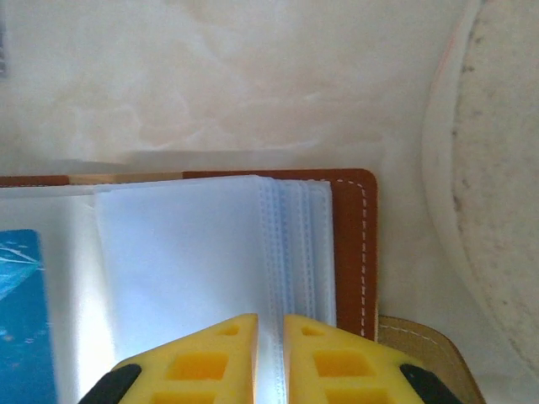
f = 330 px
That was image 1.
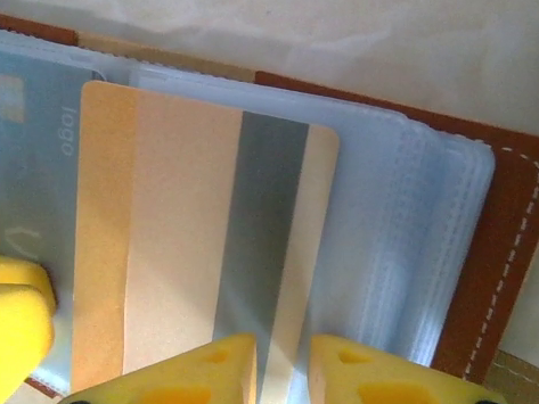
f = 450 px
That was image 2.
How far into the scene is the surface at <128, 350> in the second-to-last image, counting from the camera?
Roughly 10.9 centimeters from the viewpoint.
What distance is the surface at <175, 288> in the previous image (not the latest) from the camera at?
Depth: 9.9 centimeters.
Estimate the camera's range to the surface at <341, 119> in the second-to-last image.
9.0 centimeters from the camera.
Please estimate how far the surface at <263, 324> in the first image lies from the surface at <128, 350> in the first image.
Roughly 5.0 centimeters.
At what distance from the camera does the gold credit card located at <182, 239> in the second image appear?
Depth: 9.4 centimeters.
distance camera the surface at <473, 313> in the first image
About 8.5 centimeters.
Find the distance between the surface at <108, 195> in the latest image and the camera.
The camera is 9.9 centimeters from the surface at <108, 195> in the latest image.
